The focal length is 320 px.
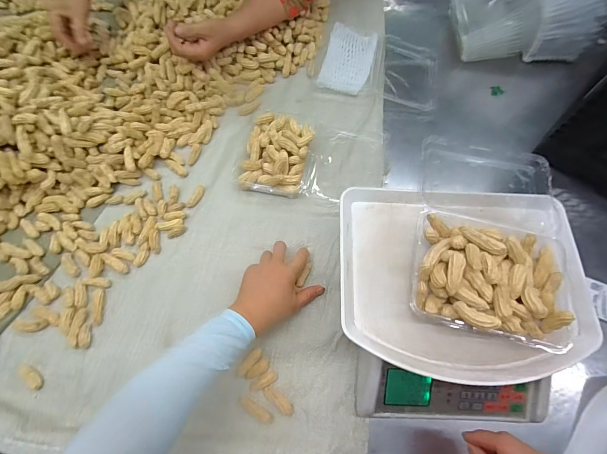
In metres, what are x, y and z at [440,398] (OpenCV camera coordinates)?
(0.174, 0.218, 0.407)

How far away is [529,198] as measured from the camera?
1.391 ft

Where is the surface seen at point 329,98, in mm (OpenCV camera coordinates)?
(53, -262, 651)

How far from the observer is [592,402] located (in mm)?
433

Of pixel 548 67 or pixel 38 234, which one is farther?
pixel 548 67

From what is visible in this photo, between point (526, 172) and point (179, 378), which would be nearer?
point (179, 378)

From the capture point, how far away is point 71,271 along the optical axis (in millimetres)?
508

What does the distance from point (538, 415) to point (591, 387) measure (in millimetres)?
119

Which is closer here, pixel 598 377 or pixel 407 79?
pixel 598 377

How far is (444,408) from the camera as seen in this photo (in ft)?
1.343

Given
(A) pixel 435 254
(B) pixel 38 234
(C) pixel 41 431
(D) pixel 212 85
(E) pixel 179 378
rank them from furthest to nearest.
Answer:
(D) pixel 212 85
(B) pixel 38 234
(C) pixel 41 431
(A) pixel 435 254
(E) pixel 179 378

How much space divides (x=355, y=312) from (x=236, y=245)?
0.792ft

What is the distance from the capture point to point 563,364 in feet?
1.155

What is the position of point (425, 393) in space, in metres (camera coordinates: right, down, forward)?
(0.155, 0.210, 0.405)

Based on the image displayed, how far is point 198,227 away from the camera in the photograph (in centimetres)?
54.4

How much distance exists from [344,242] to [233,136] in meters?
0.338

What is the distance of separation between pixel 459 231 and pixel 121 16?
0.830m

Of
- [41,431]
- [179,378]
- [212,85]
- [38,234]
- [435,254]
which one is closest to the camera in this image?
[179,378]

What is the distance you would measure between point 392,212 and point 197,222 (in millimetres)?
323

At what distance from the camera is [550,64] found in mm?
686

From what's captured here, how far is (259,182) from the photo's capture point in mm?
554

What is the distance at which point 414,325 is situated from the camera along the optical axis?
0.374m

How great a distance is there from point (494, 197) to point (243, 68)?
0.536 metres
